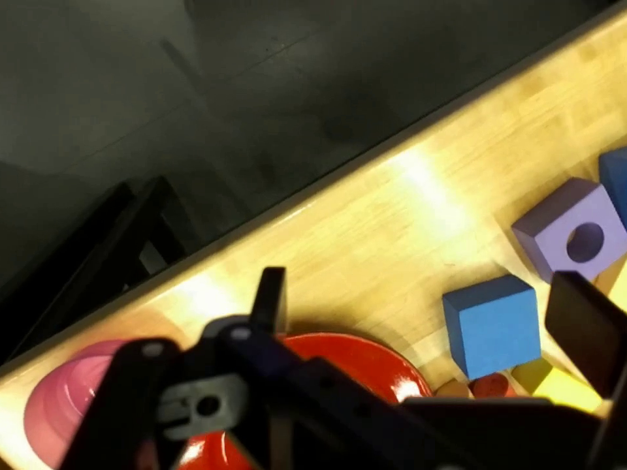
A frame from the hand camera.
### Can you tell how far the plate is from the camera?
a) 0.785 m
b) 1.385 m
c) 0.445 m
c)

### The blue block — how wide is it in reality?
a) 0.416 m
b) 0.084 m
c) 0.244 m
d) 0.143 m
b)

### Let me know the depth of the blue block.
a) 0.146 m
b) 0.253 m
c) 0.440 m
c)

